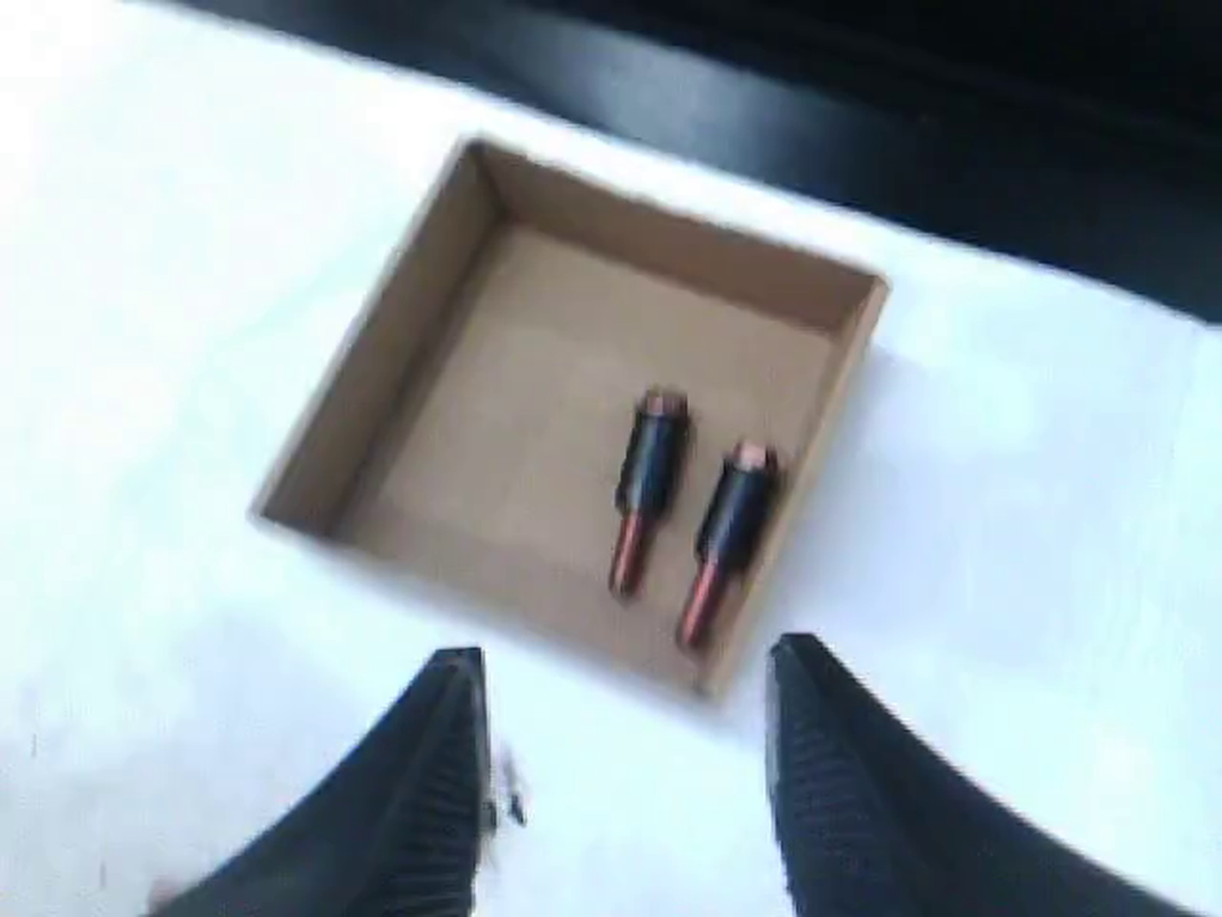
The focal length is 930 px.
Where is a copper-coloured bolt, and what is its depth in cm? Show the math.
Pixel: (745, 495)
Edges: (687, 650), (762, 446)
Span in pixels = sqrt((762 - 687)**2 + (650 - 446)**2) = 217 px
Physical span ~ 7.2 cm
Depth = focal length * physical span / span in pixels = 930 * 7.2 / 217 = 30.9 cm
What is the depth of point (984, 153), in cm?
40.2
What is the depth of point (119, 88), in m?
0.354
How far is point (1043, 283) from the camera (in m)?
0.338
